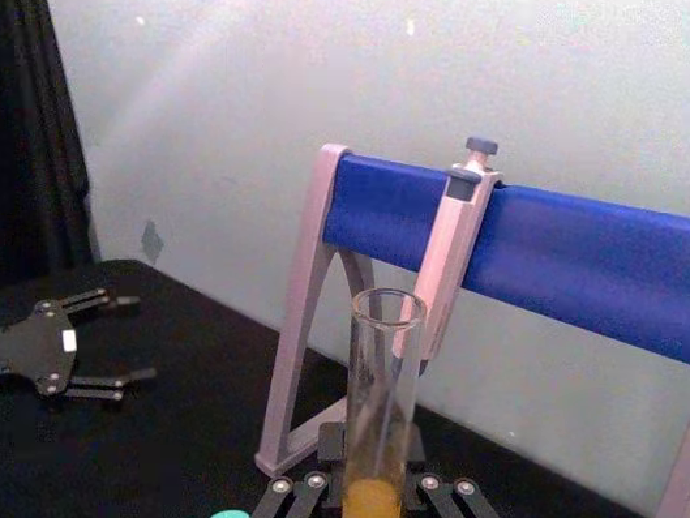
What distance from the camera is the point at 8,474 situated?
419mm

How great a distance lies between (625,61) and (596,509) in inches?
13.50

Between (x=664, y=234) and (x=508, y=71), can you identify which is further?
(x=508, y=71)

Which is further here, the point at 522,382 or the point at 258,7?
the point at 258,7

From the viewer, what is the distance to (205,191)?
0.703 m

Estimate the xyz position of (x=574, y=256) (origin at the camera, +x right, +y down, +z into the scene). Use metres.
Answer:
(0.124, -0.001, 0.276)

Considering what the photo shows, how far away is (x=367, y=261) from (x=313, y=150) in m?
0.170

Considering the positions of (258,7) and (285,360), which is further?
(258,7)

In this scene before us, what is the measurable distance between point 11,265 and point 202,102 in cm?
53.3

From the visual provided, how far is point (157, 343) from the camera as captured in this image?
62.3cm

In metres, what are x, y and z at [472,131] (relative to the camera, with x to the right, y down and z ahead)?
(0.106, -0.106, 0.429)

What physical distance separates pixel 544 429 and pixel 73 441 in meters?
0.425

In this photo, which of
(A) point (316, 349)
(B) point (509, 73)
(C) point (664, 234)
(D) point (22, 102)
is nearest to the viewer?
(C) point (664, 234)

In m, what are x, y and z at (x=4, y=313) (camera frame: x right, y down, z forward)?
(-0.463, 0.075, 0.691)

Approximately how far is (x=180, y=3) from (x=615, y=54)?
1.666ft

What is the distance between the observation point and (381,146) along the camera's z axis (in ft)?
1.623

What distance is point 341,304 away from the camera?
1.919 feet

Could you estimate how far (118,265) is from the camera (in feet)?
2.780

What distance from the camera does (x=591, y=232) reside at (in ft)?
0.890

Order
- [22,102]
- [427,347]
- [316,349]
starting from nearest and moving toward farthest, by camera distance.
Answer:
[427,347] < [316,349] < [22,102]

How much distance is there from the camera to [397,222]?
351 millimetres

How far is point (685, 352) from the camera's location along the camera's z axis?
0.802 ft

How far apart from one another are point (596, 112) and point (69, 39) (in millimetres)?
812
